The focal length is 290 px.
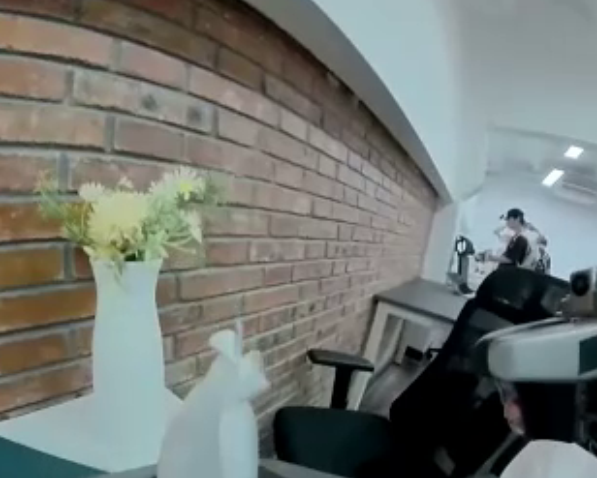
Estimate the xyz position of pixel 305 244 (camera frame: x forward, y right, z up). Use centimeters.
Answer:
(82.3, 1.9, -1.5)

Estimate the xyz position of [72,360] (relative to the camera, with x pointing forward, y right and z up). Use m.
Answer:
(0.308, -0.320, -0.164)

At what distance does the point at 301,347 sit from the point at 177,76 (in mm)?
802

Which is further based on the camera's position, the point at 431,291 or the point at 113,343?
the point at 431,291

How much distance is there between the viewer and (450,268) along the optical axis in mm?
2607

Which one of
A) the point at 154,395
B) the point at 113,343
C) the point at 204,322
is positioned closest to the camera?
the point at 113,343

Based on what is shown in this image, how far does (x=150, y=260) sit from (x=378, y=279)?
4.405 feet

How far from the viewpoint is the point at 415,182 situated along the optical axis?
1.80 meters

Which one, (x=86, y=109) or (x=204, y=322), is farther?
(x=204, y=322)

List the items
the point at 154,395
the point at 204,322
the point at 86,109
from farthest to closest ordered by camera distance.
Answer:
the point at 204,322 > the point at 86,109 > the point at 154,395

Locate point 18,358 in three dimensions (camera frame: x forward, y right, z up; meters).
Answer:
(0.241, -0.357, -0.138)

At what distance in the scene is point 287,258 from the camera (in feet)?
2.50

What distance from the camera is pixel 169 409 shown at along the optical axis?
0.35 meters

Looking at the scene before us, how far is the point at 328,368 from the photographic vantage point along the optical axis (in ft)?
3.80

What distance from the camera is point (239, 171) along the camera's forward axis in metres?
0.57

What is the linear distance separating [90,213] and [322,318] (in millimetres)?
874

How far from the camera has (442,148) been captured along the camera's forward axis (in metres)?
1.63

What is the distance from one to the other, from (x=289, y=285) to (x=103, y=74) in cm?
62.2

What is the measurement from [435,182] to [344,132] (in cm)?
124.8

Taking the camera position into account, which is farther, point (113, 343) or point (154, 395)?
point (154, 395)

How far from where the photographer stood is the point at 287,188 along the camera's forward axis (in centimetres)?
71.7

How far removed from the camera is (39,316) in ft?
0.89

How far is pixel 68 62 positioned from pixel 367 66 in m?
0.62
